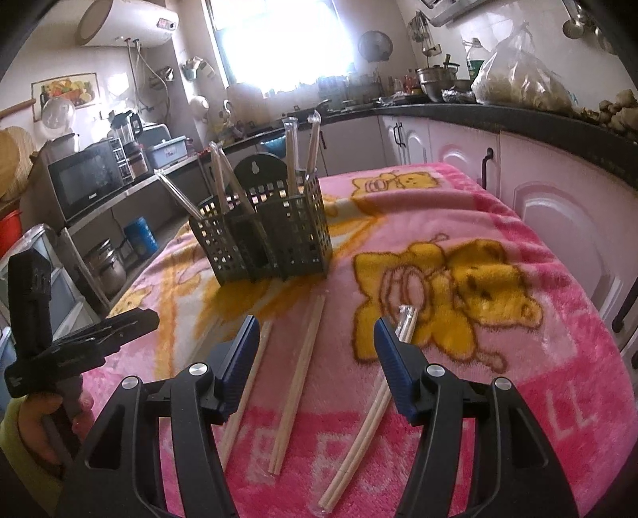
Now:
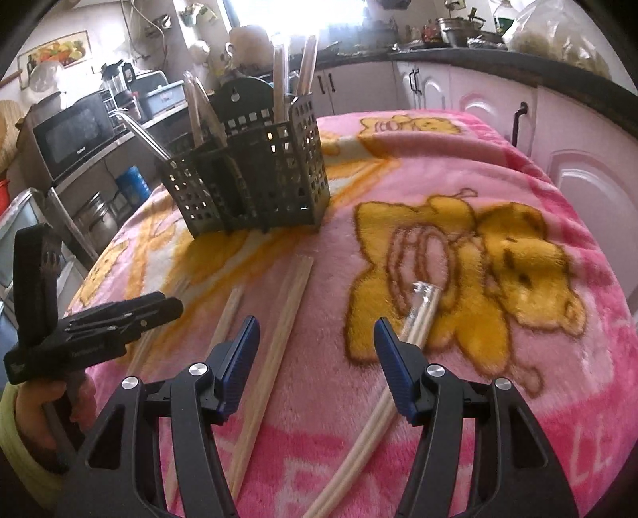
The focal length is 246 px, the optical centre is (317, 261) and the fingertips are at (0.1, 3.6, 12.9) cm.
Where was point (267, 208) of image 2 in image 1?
[285, 260]
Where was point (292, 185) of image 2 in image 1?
[305, 243]
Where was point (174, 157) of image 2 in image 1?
[206, 217]
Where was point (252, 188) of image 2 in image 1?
[274, 245]
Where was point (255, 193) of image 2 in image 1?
[276, 249]
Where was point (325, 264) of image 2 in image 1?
[334, 300]
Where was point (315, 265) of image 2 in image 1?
[326, 302]
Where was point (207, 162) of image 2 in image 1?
[236, 223]
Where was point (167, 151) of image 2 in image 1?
[198, 211]
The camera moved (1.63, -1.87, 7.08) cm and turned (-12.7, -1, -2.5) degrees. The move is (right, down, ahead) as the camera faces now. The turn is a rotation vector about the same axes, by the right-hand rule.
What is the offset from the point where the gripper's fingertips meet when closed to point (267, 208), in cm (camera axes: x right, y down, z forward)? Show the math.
In image 1: (285, 260)
Lens distortion: too large to triangulate
Depth ≈ 23.8 cm
Right of the camera ≈ -5.0 cm
Down from the camera ≈ -5.4 cm
From the fingertips = (right, down, depth) − fingertips = (-5.0, -5.4, 23.8) − (0.1, 3.6, 12.9) = (-5.1, -9.0, 10.9) cm
Is that point where the fingertips would close? no
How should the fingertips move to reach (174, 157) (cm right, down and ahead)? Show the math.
In image 1: (206, 217)
Lens distortion: too large to triangulate
Depth ≈ 20.9 cm
Right of the camera ≈ -15.1 cm
Down from the camera ≈ -11.0 cm
From the fingertips = (right, down, depth) − fingertips = (-15.1, -11.0, 20.9) − (0.1, 3.6, 12.9) = (-15.2, -14.6, 8.0) cm
Is that point where the fingertips would close? no
